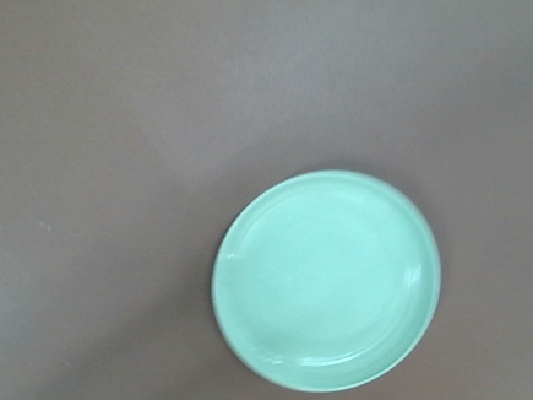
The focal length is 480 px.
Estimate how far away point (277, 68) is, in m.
0.390
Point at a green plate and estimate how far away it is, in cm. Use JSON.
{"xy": [326, 284], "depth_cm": 43.3}
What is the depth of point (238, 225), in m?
0.396
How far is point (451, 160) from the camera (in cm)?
41.8
